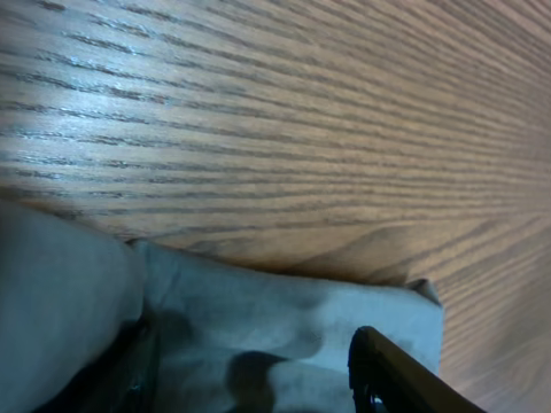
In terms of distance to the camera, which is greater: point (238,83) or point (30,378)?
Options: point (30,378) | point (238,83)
point (238,83)
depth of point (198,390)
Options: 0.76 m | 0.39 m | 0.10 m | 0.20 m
0.10 m
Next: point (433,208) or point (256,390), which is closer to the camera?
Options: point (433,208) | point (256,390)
point (256,390)
